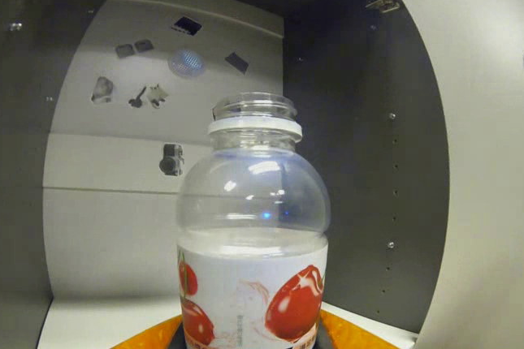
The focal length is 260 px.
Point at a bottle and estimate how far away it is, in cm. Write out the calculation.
Position in the image: (254, 196)
Edge pixels: (178, 260), (325, 260)
Apparent size = 325 - 178 = 147 px
Real size ≈ 5.5 cm
Distance = focal length * real size / apparent size = 260 * 5.5 / 147 = 9.7 cm
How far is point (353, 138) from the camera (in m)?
0.304
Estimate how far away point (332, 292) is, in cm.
31.1
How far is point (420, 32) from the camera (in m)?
0.188
